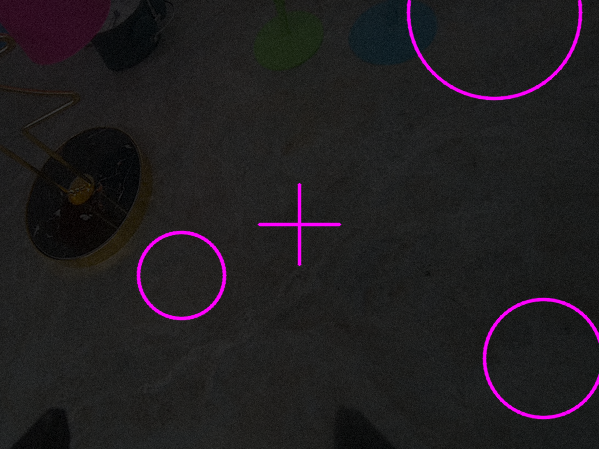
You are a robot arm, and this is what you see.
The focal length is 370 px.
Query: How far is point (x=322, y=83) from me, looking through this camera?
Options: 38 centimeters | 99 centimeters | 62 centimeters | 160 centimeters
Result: 38 centimeters
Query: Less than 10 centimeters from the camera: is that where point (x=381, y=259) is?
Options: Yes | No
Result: No
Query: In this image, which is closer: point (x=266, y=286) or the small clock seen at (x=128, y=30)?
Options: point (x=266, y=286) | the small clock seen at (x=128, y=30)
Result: point (x=266, y=286)
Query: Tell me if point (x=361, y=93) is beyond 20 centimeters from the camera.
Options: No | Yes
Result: Yes
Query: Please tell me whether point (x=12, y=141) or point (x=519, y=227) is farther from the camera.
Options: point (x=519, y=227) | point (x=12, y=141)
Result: point (x=12, y=141)
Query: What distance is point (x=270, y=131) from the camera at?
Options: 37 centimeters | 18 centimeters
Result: 37 centimeters
